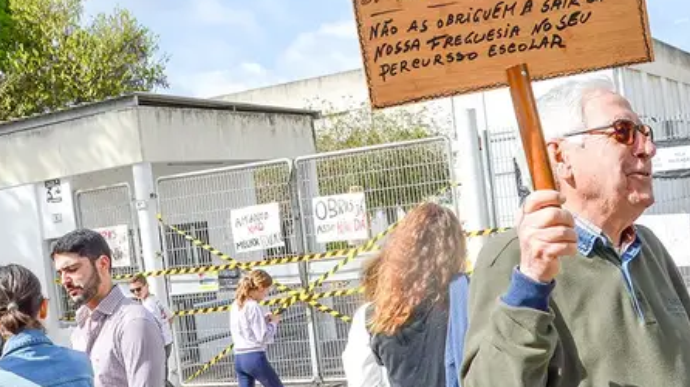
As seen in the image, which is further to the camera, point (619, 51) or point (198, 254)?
point (198, 254)

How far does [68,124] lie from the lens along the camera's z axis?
16.6m

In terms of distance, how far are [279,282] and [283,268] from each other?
20 cm

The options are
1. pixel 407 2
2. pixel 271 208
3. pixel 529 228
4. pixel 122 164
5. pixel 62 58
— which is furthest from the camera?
pixel 62 58

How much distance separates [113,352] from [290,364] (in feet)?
30.7

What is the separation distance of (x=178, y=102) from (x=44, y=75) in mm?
16805

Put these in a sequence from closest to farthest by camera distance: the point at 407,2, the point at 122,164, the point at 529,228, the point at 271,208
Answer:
the point at 529,228
the point at 407,2
the point at 271,208
the point at 122,164

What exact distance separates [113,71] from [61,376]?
3051 cm

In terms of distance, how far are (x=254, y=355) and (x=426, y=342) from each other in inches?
242

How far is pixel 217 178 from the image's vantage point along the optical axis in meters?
14.6

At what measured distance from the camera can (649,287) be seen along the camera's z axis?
7.86 feet

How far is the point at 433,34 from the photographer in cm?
232

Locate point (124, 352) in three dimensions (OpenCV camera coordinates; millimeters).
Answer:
(-887, 640, 4233)

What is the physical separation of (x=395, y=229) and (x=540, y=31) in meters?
1.73

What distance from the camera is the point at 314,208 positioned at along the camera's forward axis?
13.0 m

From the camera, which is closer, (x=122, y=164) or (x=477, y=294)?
(x=477, y=294)

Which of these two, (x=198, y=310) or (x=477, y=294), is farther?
(x=198, y=310)

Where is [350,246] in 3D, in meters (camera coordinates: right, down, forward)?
(0.07, 0.66, 12.82)

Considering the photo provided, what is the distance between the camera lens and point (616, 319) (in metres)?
2.27

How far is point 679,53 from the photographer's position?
39.7 metres

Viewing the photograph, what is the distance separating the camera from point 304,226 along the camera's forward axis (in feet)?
44.2

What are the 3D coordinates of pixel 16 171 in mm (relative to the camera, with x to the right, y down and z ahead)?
(-5407, -363, 17491)

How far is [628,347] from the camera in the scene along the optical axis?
2.26m
